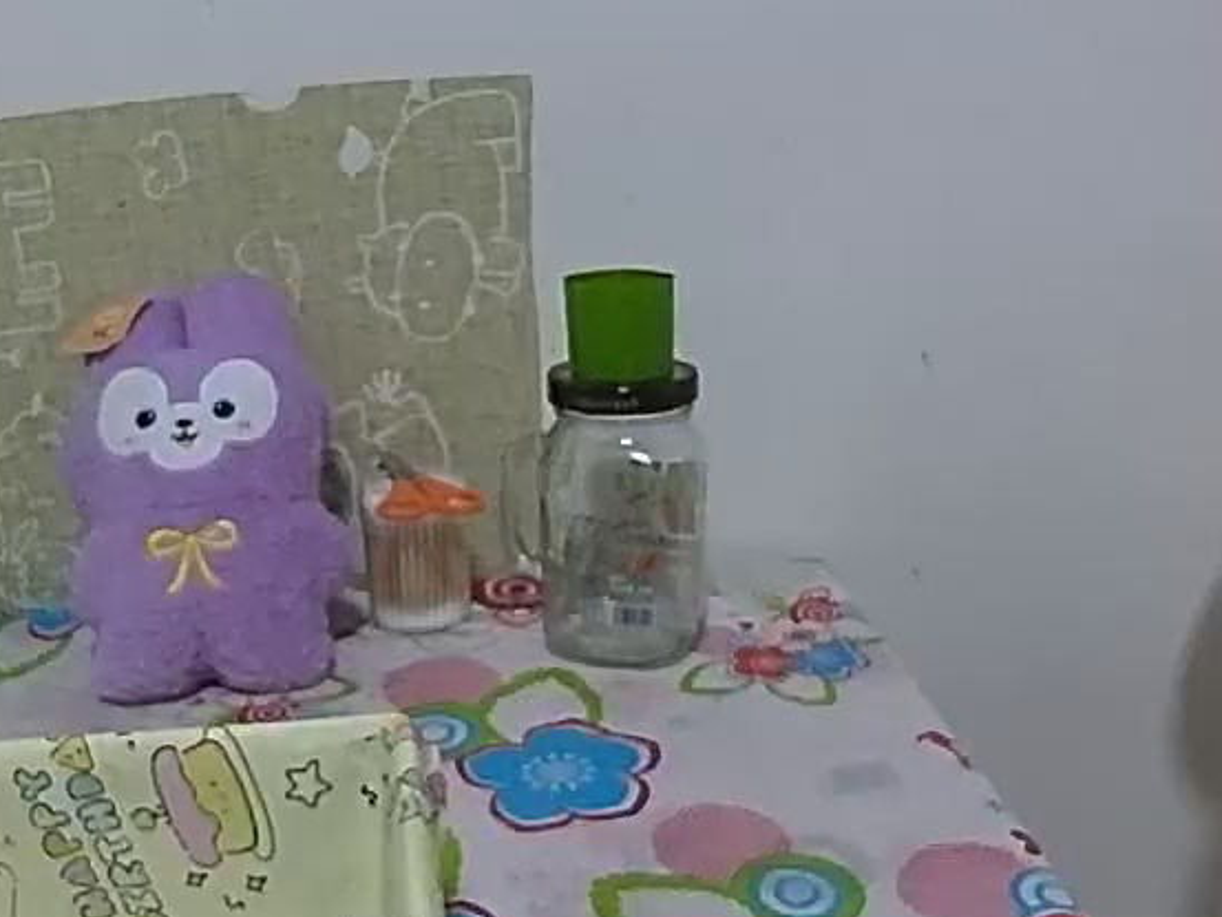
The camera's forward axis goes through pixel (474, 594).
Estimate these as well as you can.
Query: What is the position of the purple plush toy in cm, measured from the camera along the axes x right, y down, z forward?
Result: -12.6, -6.4, 64.0
